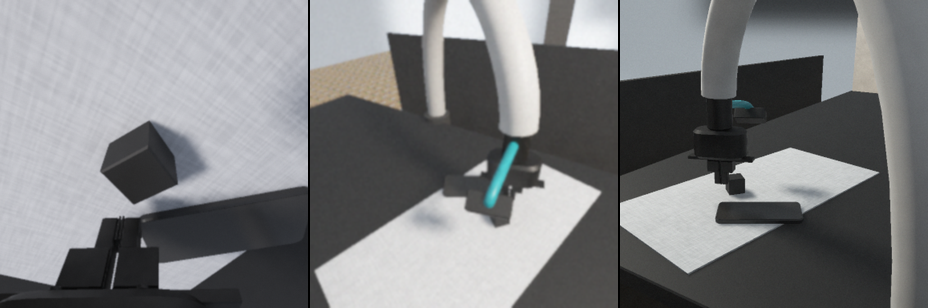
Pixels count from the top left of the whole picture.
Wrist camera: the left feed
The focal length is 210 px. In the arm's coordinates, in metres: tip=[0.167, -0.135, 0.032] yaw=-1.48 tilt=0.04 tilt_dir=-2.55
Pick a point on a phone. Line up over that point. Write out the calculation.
Phone: pixel (229, 225)
Going straight down, the gripper lands at: (128, 189)
Offset right in the image: about 0.082 m
Offset up in the image: about -0.035 m
Image right, in the arm's axes = (cos(yaw), sin(yaw)) = (cos(-1.48), sin(-1.48)) = (0.091, -0.996)
Image up, in the arm's axes = (-sin(yaw), cos(yaw)) = (0.996, 0.091)
Move = offset right * image right + offset up * image up = 0.082 * (0.091, -0.996) + (-0.035) * (0.996, 0.091) = (-0.027, -0.085) m
Goal = tip + move = (0.167, -0.135) + (-0.027, -0.085) = (0.140, -0.220) m
Distance to move = sqrt((-0.027)^2 + (-0.085)^2) = 0.089 m
Lined up already (within 0.02 m)? 0.089 >= 0.02, so no
